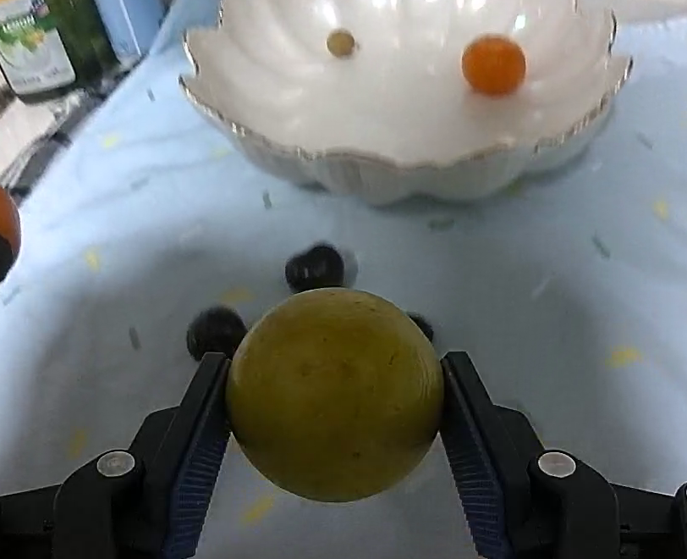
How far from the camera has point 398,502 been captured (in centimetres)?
19.8

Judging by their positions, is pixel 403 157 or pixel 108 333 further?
pixel 403 157

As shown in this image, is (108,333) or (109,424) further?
(108,333)

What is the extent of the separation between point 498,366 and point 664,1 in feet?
1.304

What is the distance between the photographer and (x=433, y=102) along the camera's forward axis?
1.123 feet

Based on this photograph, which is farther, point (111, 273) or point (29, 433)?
point (111, 273)

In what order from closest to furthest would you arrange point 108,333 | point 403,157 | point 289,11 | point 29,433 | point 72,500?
point 72,500 → point 29,433 → point 108,333 → point 403,157 → point 289,11

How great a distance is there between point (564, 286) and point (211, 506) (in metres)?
0.196

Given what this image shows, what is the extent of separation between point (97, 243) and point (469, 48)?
28.0 cm

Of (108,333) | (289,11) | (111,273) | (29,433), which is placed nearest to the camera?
(29,433)

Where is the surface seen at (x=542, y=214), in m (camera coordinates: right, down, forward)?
(0.113, -0.035, 0.278)

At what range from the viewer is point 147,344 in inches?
10.02

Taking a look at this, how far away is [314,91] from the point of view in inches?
14.34

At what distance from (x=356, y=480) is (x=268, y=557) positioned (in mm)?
119

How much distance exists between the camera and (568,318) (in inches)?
9.35

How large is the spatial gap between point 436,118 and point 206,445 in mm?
286

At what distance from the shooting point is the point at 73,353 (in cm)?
25.2

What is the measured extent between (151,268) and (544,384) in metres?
0.215

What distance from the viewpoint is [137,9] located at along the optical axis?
39.3cm

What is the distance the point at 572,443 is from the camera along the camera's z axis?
0.201 metres

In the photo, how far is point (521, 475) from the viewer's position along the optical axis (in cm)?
7.9

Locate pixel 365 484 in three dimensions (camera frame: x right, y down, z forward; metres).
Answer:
(0.004, 0.042, 0.100)

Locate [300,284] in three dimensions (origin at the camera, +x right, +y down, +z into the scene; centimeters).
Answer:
(-2.1, 0.2, 25.4)
